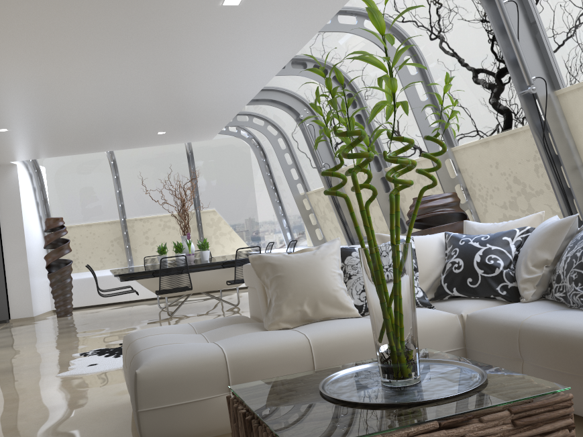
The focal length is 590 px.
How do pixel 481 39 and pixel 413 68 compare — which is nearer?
pixel 481 39

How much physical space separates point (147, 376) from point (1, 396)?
8.34 feet

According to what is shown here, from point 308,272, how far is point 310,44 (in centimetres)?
431

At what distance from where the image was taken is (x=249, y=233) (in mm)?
12660

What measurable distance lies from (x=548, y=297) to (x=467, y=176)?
3233 mm

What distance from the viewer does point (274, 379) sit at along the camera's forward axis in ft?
8.20

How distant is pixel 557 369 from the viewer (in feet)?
8.98

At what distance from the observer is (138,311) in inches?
403

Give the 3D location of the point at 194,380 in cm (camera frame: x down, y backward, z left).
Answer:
(80, -292, 48)

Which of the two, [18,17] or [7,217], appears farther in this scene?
[7,217]

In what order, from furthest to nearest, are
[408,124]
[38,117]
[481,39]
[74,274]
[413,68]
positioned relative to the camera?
[74,274], [38,117], [408,124], [413,68], [481,39]

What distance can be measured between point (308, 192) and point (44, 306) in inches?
222

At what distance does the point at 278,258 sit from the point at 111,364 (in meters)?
2.61

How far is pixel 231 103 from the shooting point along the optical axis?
322 inches

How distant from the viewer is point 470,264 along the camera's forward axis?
3.72m

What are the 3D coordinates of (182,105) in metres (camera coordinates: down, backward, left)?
(-1.51, -7.98, 1.47)

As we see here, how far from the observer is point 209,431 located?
2943 millimetres

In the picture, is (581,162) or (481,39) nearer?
(581,162)

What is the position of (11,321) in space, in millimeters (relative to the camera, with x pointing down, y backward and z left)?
(1909, -10848, 5181)

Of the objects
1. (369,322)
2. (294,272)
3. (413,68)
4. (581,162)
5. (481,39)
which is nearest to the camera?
(369,322)

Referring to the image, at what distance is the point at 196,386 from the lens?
292 cm

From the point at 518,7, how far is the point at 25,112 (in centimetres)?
570

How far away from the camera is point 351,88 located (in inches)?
309
